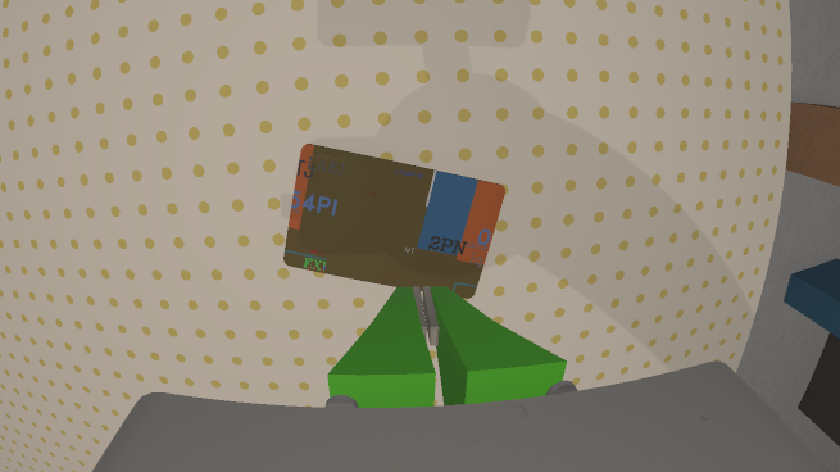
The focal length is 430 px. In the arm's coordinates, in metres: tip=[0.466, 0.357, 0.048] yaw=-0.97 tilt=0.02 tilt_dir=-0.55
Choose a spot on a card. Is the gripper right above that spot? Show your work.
Card: pixel (390, 221)
Spot straight below the gripper: (406, 227)
Offset right in the image ≈ -0.007 m
Offset up in the image ≈ 0.002 m
Image right, in the arm's axes = (cos(yaw), sin(yaw)) = (cos(-0.97), sin(-0.97)) = (0.565, -0.825)
Image up, in the arm's axes = (-sin(yaw), cos(yaw)) = (0.825, 0.565)
Move = offset right × image right + offset up × image up = -0.007 × (0.565, -0.825) + 0.002 × (0.825, 0.565) = (-0.002, 0.007) m
Goal = tip + move = (0.466, 0.357) + (-0.002, 0.007) = (0.464, 0.364) m
Distance to move = √((-0.002)² + 0.007²) = 0.007 m
Lined up (within 0.02 m)? 0.007 < 0.02, so yes
